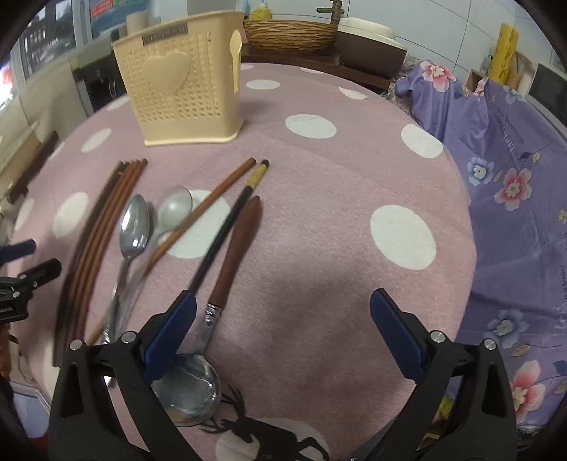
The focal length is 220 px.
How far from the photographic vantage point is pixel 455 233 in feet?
0.590

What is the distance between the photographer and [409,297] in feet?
0.466

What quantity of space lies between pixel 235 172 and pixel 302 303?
0.441 feet

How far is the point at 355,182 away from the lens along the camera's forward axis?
0.209 meters

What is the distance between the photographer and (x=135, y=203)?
0.156 metres

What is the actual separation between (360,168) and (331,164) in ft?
0.112

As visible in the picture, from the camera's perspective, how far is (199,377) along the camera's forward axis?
93 mm

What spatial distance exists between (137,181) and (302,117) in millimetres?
235

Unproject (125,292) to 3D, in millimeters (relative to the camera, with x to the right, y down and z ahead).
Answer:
(-122, 49, 132)

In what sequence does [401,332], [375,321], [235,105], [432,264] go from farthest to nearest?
[235,105] > [432,264] > [375,321] > [401,332]

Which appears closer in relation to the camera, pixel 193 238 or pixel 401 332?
pixel 401 332

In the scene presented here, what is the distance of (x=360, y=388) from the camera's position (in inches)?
4.15

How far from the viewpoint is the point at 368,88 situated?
58.2 cm

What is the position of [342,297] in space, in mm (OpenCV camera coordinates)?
(42, 47, 143)

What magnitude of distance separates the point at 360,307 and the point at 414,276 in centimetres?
5.8

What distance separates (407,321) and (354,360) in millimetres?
62

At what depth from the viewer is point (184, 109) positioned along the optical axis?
0.202 m

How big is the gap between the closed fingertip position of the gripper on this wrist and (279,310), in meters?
0.018

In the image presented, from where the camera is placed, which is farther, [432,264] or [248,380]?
[432,264]

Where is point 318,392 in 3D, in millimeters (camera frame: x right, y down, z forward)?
(22, 100, 105)

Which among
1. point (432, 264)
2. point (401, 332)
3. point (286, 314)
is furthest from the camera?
point (432, 264)

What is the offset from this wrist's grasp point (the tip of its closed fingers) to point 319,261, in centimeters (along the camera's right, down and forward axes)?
(2.6, -1.3, 2.9)

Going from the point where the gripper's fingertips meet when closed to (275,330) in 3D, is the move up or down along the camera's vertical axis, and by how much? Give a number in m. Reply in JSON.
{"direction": "down", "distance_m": 0.028}

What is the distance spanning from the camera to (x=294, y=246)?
0.539 feet

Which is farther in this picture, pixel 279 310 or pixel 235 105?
pixel 235 105

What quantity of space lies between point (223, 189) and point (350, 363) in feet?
0.569

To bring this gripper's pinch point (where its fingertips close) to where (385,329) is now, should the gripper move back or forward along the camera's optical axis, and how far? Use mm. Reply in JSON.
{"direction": "back", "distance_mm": 41}
